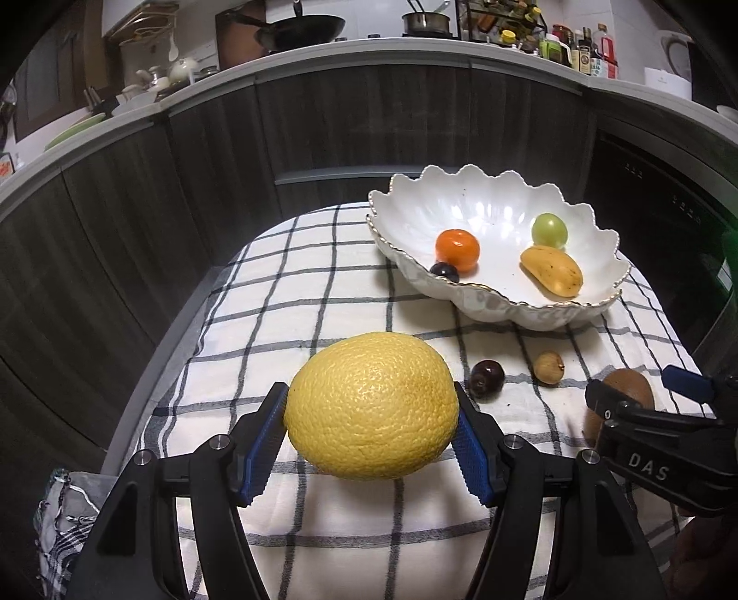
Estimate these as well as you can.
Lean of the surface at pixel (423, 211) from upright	40°
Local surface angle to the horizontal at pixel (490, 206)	45°
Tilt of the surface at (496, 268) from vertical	88°
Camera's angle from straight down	48°
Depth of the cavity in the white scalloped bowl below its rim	6.0 cm
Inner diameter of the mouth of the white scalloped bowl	27.1 cm
